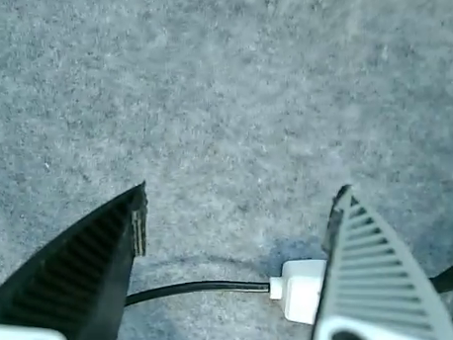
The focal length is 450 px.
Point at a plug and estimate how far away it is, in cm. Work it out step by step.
Position in the image: (298, 287)
Edge pixels: (290, 320), (300, 260)
Span in pixels = √((300 - 290)² + (320 - 260)²) = 61 px
Physical span ≈ 3.2 cm
Distance from the camera = focal length · physical span / span in pixels = 450 · 3.2 / 61 = 23.6 cm
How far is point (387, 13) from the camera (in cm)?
21.3
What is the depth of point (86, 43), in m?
0.248
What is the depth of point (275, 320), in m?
0.248
